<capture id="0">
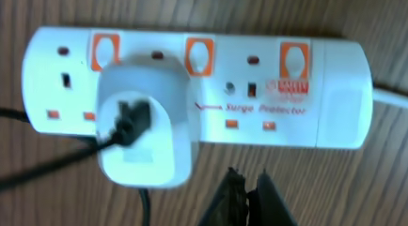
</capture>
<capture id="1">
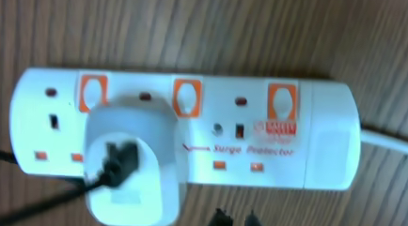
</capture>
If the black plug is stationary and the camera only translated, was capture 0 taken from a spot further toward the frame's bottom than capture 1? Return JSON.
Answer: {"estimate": "yes"}
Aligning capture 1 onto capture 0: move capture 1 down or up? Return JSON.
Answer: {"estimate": "up"}
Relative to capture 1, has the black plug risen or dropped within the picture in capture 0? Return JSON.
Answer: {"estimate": "risen"}
